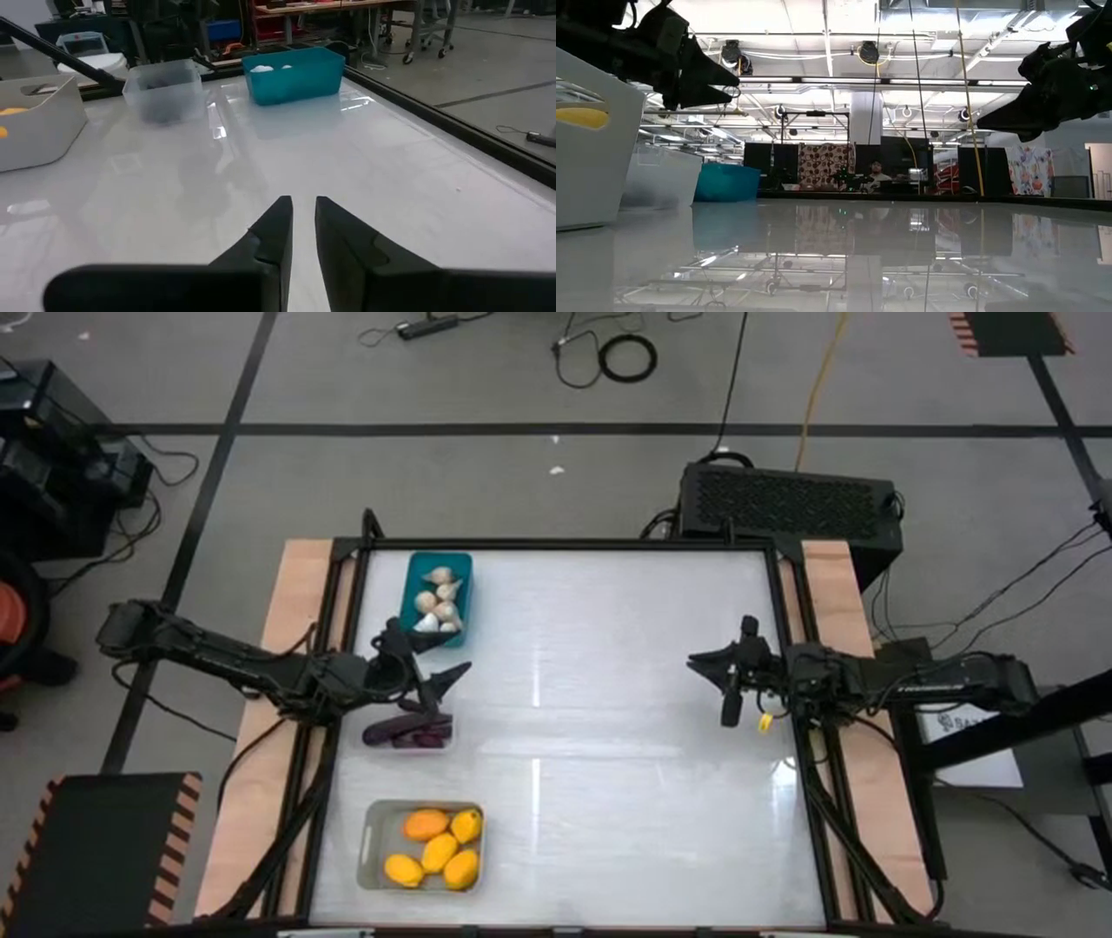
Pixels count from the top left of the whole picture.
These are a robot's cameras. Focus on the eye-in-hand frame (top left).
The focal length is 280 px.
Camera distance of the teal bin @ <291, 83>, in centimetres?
51.1 cm
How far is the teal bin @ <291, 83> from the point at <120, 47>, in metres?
2.136 m
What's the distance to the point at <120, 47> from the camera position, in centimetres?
211.3 cm
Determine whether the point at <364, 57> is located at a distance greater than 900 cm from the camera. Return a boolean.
False
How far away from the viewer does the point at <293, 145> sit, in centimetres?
40.3 cm
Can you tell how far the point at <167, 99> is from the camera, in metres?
0.469 m
